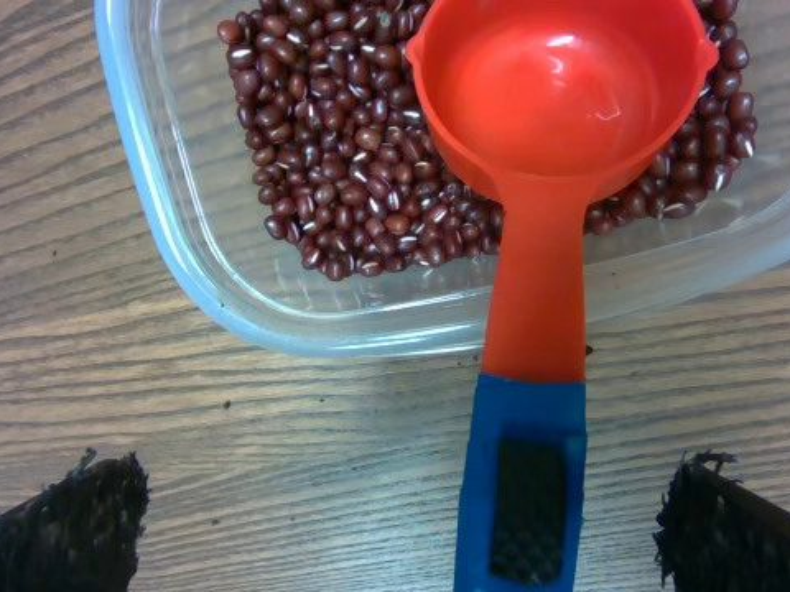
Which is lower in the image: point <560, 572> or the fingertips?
point <560, 572>
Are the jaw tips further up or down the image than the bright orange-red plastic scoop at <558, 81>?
down
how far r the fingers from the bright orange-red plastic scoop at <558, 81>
10.2 cm
